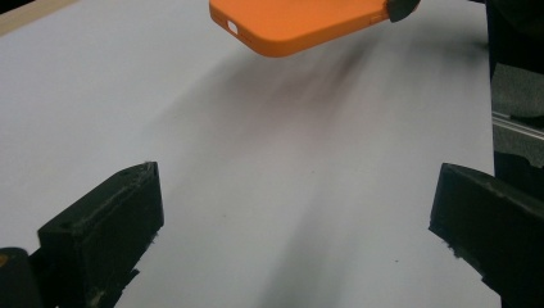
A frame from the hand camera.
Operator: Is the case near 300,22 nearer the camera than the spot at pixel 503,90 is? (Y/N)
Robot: Y
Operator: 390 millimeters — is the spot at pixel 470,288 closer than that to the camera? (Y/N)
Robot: Y
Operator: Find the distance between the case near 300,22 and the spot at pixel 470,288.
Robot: 191 millimeters
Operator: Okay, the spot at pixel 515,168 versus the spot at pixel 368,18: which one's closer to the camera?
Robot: the spot at pixel 368,18
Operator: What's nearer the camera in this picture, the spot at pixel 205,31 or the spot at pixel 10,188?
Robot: the spot at pixel 10,188
